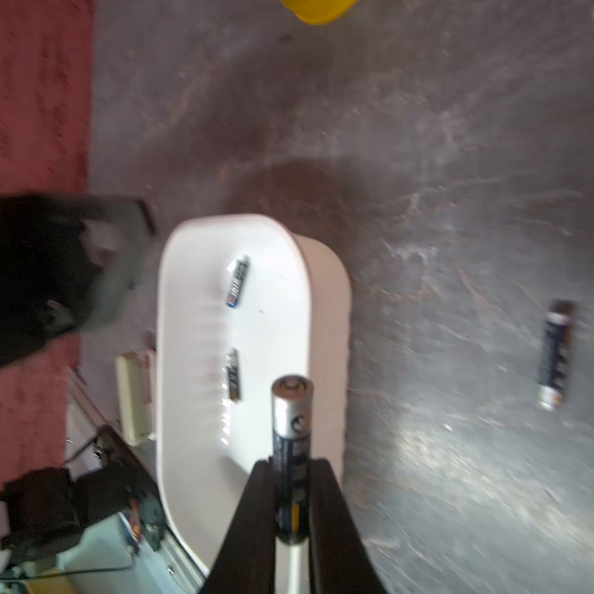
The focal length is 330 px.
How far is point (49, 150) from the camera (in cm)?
58.5
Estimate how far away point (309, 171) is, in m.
0.26
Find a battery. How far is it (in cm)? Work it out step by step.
Location: (290, 388)
Opposite edges: (292, 375), (292, 543)
Size in pixels = 543 - 375 = 168 px
Real size ≈ 4.2 cm
Depth = focal length · real size / size in pixels = 330 · 4.2 / 168 = 8.2 cm
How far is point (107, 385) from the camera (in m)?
0.55
